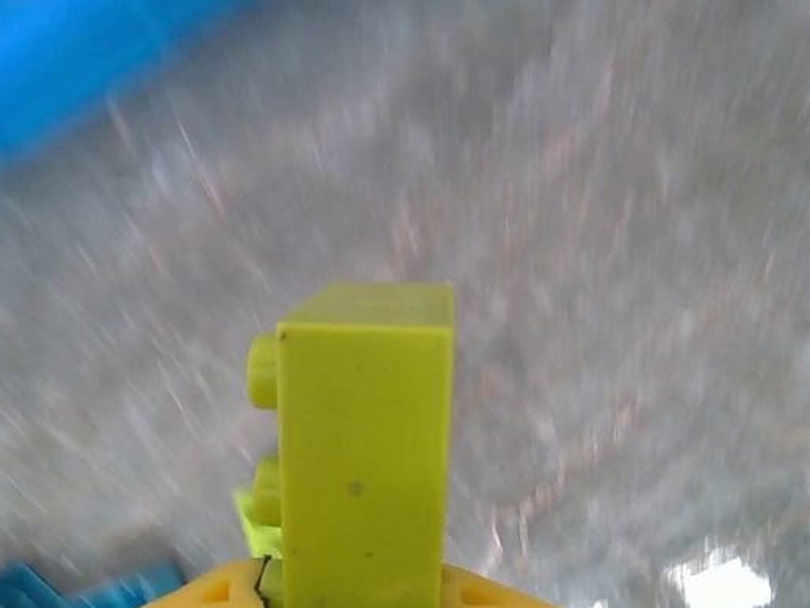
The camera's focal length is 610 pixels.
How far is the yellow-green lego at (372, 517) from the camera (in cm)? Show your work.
Actual size ≈ 1.8 cm
Opposite edges: (279, 517), (444, 517)
Apparent size = 444 − 279 = 165 px
Distance from the camera = focal length × actual size / apparent size = 610 × 1.8 / 165 = 6.7 cm
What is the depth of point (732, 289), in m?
0.187
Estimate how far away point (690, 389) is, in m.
0.189
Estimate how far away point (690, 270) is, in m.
0.190
